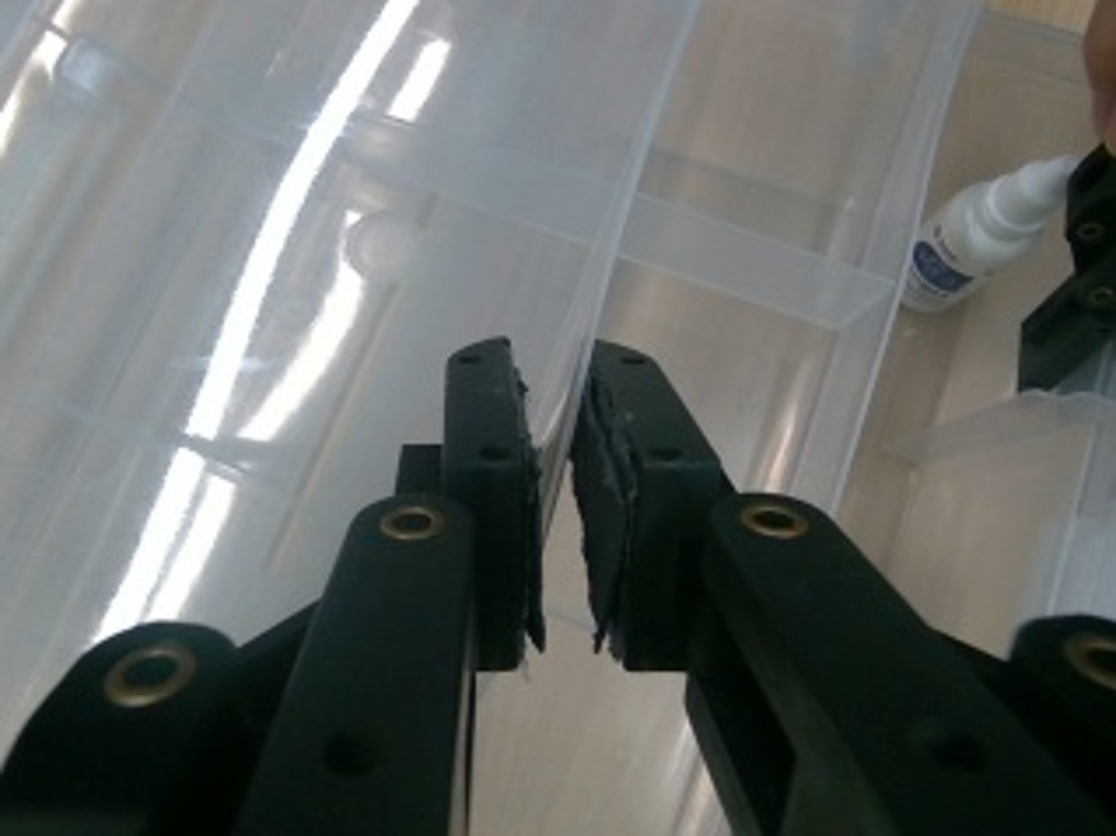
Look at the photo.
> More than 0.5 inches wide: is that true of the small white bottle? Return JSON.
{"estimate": true}
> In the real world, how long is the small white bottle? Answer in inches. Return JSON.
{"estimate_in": 2.9}
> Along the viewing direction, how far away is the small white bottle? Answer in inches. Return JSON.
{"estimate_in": 9.7}
